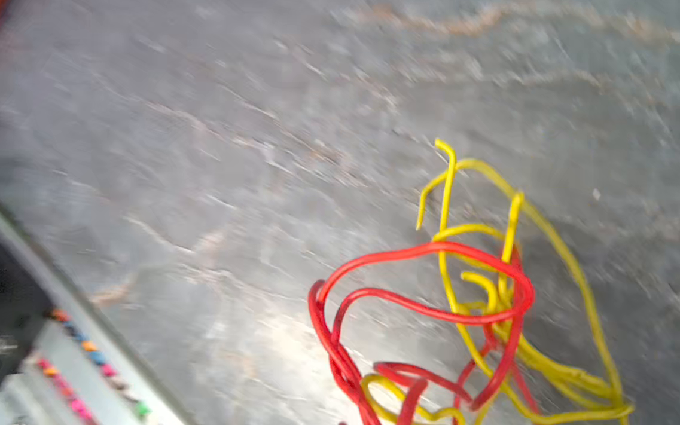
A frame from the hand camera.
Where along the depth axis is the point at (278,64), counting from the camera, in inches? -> Looks like 10.4 inches.
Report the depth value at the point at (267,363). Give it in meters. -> About 0.230 meters from the camera.
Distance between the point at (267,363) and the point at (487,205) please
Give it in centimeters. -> Around 14.5 centimeters.
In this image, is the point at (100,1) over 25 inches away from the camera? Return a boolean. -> false
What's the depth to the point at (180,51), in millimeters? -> Roughly 297 millimeters from the viewpoint.
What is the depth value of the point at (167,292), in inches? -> Its depth is about 10.4 inches.
